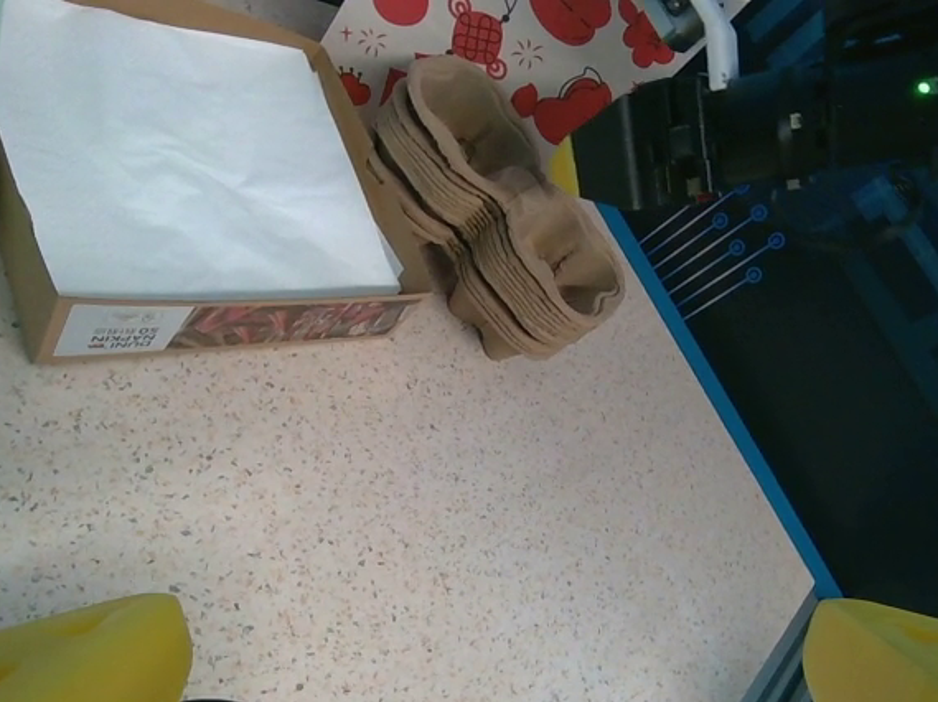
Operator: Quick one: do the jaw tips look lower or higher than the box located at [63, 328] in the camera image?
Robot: lower
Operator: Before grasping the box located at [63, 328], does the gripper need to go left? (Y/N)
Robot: Y
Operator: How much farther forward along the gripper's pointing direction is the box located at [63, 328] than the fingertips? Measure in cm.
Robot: 18.8 cm
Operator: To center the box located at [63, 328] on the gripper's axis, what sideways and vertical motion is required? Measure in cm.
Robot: left: 18.8 cm / down: 2.7 cm
